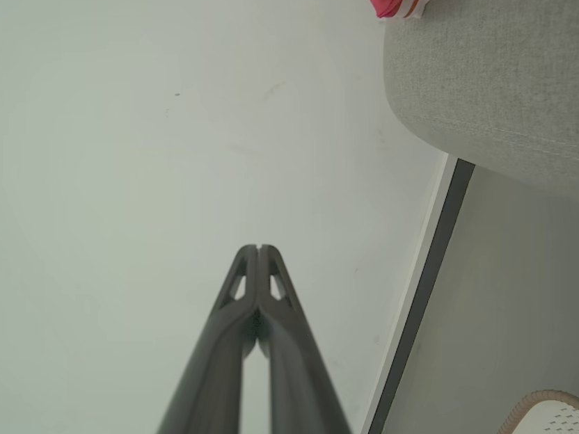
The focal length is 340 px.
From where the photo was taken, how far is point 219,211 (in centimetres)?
67.3

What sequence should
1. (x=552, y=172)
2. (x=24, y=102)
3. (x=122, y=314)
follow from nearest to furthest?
(x=552, y=172) → (x=24, y=102) → (x=122, y=314)

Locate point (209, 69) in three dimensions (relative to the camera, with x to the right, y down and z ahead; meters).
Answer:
(-0.140, -0.254, 0.583)

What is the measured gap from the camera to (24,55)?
20.95 inches

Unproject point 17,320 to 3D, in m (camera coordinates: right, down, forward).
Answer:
(-0.619, 0.235, 0.698)

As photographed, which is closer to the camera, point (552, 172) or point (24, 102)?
point (552, 172)

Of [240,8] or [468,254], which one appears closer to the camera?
[240,8]

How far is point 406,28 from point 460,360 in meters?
0.665

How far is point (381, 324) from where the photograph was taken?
82.2 cm

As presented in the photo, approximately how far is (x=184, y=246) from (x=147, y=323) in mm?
220

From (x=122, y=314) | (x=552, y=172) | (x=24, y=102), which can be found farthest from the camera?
(x=122, y=314)

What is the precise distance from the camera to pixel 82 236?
65.2 cm

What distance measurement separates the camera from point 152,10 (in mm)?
541

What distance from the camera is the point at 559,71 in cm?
18.0

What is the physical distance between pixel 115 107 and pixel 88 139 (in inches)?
3.12

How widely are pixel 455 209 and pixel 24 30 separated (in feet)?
2.811

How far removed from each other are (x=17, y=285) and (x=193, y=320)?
38.6cm

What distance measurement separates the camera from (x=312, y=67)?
0.606 metres

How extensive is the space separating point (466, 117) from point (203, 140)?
18.28 inches

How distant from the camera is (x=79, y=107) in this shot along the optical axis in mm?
572

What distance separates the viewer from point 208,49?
57.2cm

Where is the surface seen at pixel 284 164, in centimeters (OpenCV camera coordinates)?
(-1.1, -10.1, 65.8)

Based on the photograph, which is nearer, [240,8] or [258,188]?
[240,8]
